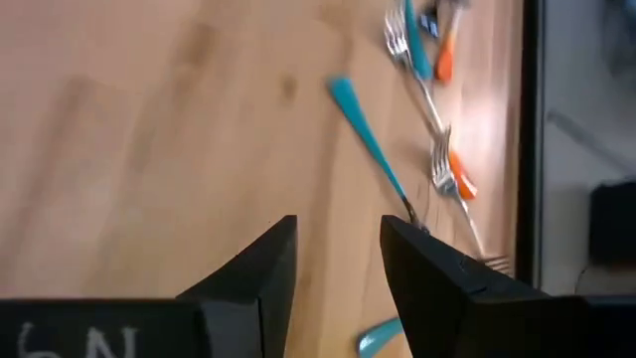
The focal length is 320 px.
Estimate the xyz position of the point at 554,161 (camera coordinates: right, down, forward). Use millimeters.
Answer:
(292, -21, 394)

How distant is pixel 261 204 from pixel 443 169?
0.182 meters

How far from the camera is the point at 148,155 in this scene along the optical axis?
0.192 m

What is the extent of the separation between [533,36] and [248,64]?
376 mm

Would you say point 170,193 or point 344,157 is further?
point 344,157

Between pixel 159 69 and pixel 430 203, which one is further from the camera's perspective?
pixel 430 203

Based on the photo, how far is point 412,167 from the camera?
0.291 m

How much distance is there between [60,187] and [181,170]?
61 millimetres

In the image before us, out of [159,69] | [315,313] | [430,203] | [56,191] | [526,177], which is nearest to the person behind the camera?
[56,191]

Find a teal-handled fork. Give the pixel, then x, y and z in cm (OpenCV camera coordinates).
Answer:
(373, 148), at (4.7, -2.5, 27.0)

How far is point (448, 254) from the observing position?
79mm

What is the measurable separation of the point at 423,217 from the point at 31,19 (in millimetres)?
301

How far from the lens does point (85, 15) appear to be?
187 mm

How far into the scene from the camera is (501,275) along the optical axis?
0.069 metres

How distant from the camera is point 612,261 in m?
0.417

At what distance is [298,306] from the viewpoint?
0.731 ft

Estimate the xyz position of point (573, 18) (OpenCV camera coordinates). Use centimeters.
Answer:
(38.2, -23.8, 47.6)

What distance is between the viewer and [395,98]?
293 mm
